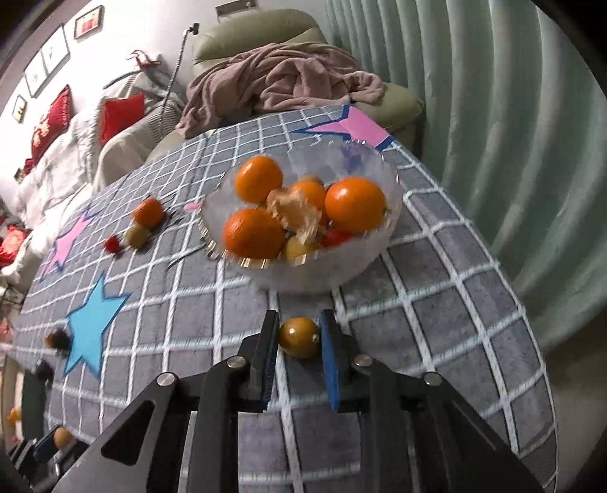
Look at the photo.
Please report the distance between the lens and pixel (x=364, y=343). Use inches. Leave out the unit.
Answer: 5
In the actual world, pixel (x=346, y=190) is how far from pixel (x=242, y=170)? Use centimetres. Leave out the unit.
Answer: 8
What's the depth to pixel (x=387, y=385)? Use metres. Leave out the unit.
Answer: 0.06
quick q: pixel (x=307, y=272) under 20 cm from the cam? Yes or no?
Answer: yes
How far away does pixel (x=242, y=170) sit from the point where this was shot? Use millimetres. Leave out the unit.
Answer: 149
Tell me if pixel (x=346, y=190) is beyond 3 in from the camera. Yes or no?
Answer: yes
